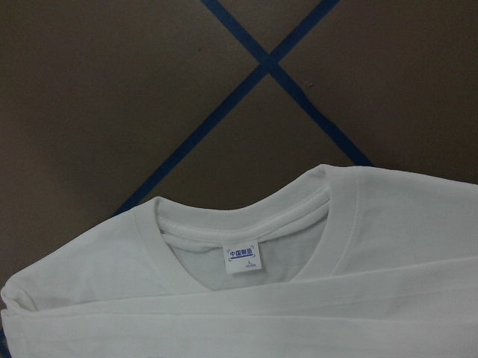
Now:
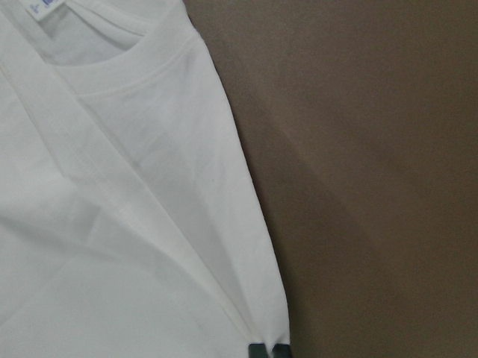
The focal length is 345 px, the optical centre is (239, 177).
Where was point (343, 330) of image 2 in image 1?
out of view
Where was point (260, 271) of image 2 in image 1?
out of view
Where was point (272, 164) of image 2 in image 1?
out of view
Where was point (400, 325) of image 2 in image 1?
out of view
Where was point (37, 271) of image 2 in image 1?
out of view
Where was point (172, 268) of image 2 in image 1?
out of view
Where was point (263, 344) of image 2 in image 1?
out of view
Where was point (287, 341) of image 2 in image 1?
out of view
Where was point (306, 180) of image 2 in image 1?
out of view
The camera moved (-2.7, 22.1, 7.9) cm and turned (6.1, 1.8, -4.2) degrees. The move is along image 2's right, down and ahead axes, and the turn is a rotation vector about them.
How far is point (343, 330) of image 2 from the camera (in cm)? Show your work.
Match in image 1: out of view, so can't triangulate
Depth ≈ 18.2 cm
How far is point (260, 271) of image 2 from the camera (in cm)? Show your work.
Match in image 1: out of view, so can't triangulate
Depth ≈ 17.1 cm
